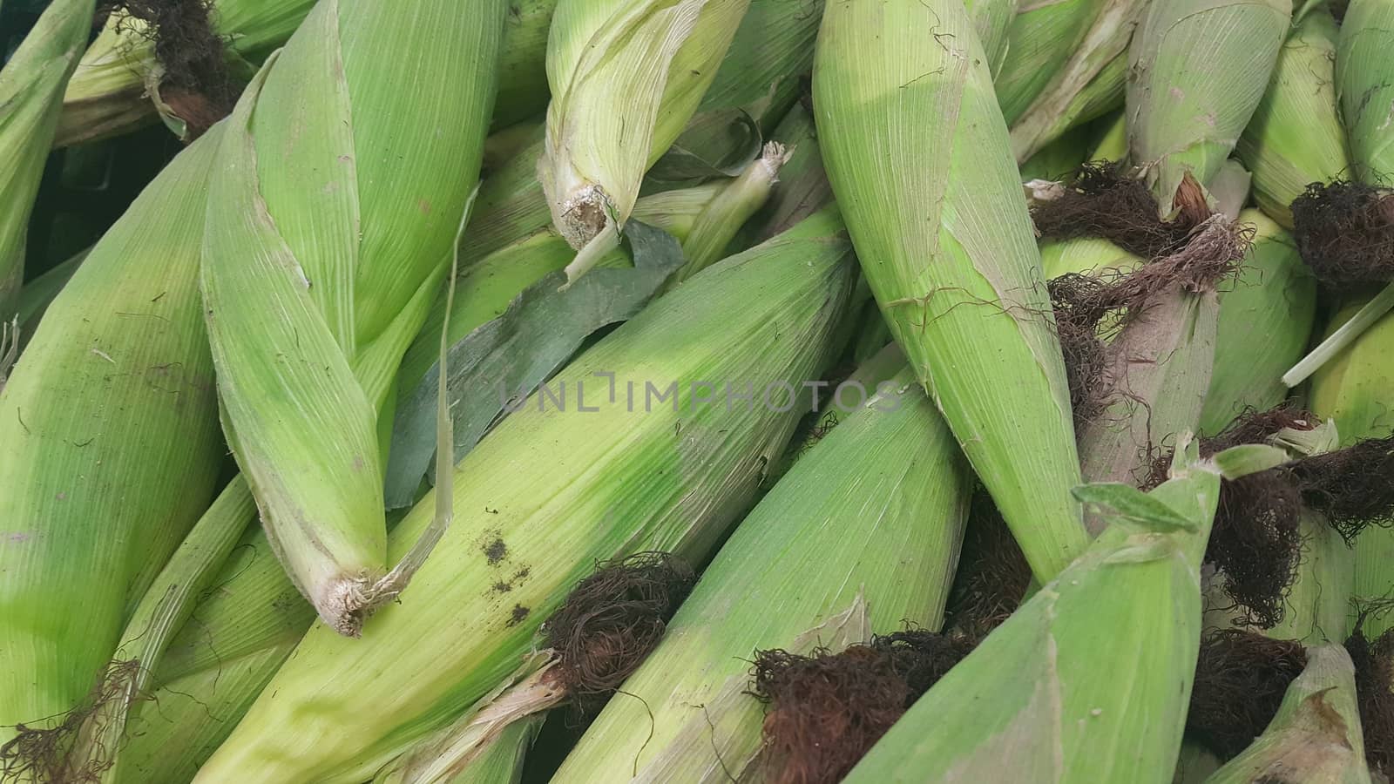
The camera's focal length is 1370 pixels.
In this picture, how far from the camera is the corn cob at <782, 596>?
15.6 inches
